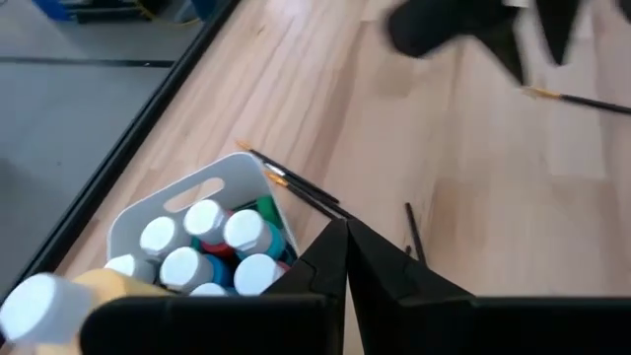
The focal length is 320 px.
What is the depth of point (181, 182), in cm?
27.2
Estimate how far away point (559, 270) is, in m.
0.241
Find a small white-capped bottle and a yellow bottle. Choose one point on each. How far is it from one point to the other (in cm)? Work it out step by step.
Small white-capped bottle: pixel (165, 237), depth ≈ 21.7 cm
Yellow bottle: pixel (49, 305), depth ≈ 13.4 cm
Difference across the image ≈ 1.7 cm
Depth difference = 21.7 − 13.4 = 8.3 cm
Straight-line distance = √(difference across the image² + depth difference²) = √(1.7² + 8.3²) = 8.5 cm
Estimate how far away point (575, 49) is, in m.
0.349
